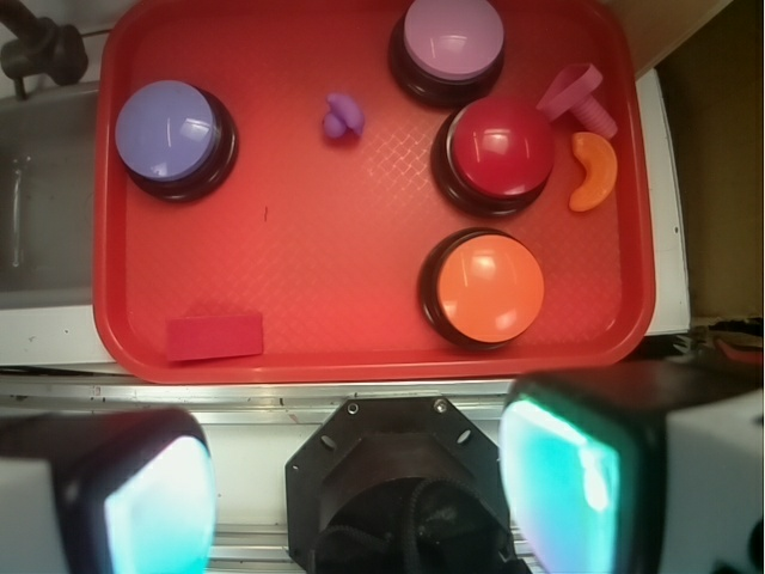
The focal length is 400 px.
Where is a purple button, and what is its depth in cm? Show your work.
Pixel: (452, 36)
Opposite edges: (404, 40), (502, 40)
Size in pixels = 502 - 404 = 98 px
Actual size: about 6.9 cm
Depth = focal length * actual size / size in pixels = 400 * 6.9 / 98 = 28.2 cm
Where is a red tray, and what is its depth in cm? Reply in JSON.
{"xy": [314, 238], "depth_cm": 28.6}
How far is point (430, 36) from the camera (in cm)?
26.3
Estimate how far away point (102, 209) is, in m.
0.268
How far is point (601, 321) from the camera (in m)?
0.289
